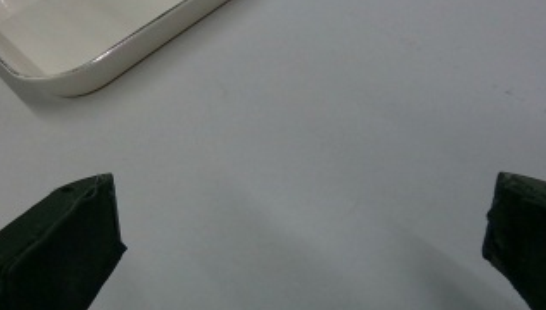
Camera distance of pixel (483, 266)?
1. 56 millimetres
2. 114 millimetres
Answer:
2.
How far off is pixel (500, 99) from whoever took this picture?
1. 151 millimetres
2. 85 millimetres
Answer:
1.
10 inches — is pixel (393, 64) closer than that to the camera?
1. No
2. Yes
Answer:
2.
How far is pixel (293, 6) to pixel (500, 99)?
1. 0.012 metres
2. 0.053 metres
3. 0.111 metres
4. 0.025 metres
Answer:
3.
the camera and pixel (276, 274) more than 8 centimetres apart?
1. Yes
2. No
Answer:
1.
